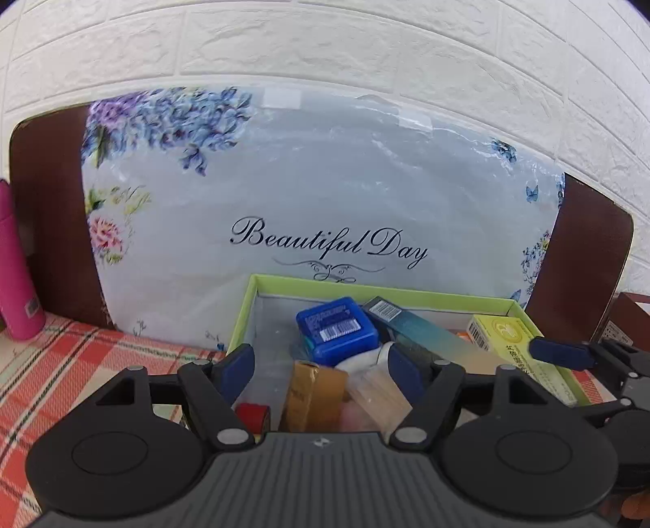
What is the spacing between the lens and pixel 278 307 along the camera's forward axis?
274mm

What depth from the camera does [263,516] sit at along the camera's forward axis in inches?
1.50

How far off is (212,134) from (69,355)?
0.891 feet

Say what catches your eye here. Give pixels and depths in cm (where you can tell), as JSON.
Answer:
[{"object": "pink bottle", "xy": [14, 280]}, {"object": "blue case", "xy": [337, 331], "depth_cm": 22.7}, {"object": "yellow medicine box", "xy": [508, 345], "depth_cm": 21.8}, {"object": "green-rimmed box", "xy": [374, 291], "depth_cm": 27.0}, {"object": "gold box", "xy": [315, 396]}, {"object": "teal carton", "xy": [423, 337]}]

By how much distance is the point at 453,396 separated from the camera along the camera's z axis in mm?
73

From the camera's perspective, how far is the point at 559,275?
0.916 ft

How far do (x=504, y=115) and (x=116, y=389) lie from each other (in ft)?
1.126

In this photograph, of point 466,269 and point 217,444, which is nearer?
point 217,444

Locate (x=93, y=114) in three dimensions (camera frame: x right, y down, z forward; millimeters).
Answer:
(-210, -148, 189)

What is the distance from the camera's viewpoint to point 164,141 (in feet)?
0.675

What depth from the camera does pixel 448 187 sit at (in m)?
0.233

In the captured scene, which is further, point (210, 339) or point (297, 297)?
point (210, 339)

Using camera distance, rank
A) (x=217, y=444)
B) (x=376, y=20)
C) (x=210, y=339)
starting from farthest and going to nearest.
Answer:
(x=210, y=339), (x=376, y=20), (x=217, y=444)

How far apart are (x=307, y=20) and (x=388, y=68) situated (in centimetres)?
8.2

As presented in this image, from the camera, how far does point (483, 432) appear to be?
0.054m

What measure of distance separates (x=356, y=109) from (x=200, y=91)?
126mm

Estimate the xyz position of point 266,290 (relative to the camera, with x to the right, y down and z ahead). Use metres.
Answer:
(-0.048, 0.014, 0.266)

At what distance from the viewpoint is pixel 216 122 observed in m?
0.204
